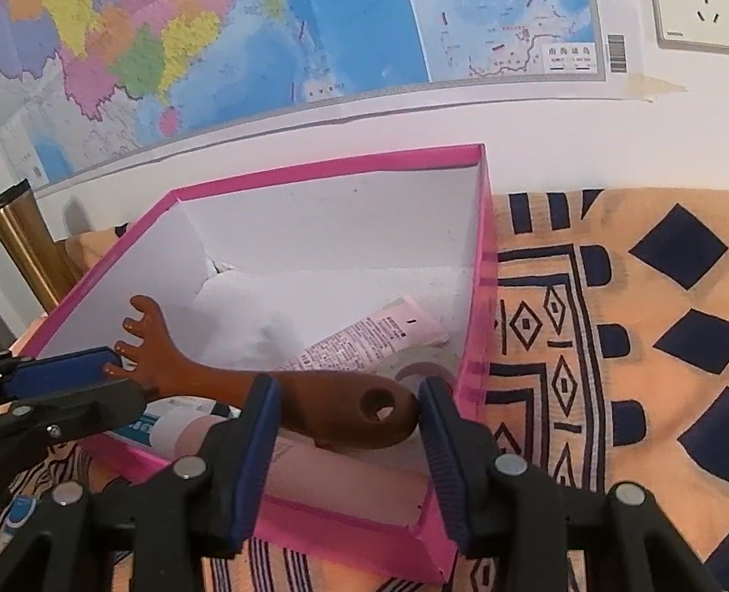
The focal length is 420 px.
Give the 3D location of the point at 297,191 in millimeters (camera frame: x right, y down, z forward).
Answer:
(-54, -84, 326)

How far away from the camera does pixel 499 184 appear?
0.31 metres

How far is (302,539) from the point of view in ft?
0.51

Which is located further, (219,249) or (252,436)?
(219,249)

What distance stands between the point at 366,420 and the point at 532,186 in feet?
0.85

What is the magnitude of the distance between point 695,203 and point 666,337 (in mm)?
104

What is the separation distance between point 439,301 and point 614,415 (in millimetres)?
153

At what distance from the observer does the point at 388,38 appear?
266 mm

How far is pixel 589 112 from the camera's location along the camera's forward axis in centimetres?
24.9

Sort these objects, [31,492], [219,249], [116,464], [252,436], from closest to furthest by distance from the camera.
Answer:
[252,436]
[116,464]
[31,492]
[219,249]

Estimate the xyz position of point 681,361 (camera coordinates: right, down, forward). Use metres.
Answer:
(0.209, 0.044, 0.214)

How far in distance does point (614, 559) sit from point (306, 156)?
1.192ft

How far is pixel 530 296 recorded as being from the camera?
294 mm

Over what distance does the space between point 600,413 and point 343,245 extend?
23.9 centimetres

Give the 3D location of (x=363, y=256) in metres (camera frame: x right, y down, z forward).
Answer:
(-0.001, -0.033, 0.355)

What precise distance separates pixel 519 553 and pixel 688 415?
0.683ft

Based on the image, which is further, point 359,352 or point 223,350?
point 223,350

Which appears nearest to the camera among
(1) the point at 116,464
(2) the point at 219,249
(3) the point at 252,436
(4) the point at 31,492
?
(3) the point at 252,436

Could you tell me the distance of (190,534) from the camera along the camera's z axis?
2.41 inches

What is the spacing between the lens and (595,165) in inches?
10.76

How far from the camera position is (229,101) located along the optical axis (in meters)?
0.34

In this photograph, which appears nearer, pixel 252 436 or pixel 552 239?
pixel 252 436

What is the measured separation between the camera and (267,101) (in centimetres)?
33.2
